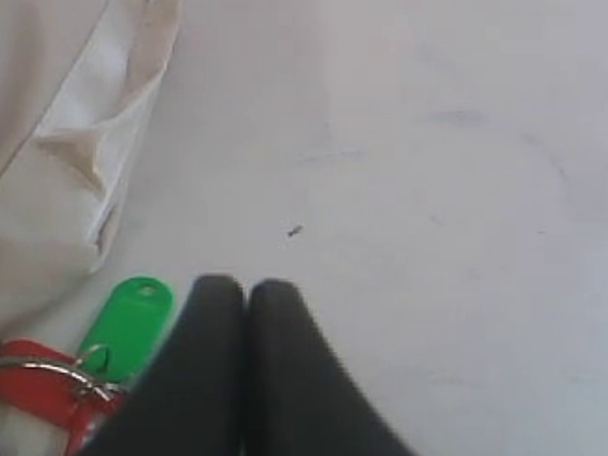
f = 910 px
Question: Which has the lower depth value, the spot at pixel (477, 371) or the spot at pixel (254, 58)? Tell me briefly.
Answer: The spot at pixel (477, 371), it seems.

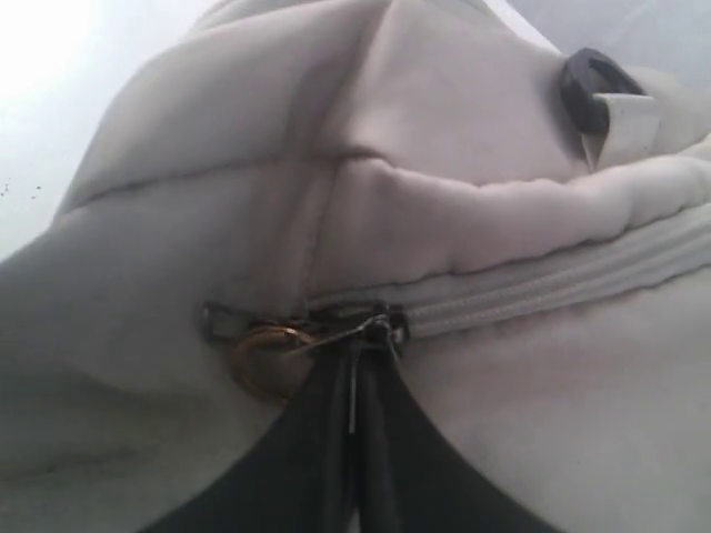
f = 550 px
Question: Which has the lower depth value, the spot at pixel (440, 440) or the spot at pixel (588, 40)? Tell me briefly.
Answer: The spot at pixel (440, 440), it seems.

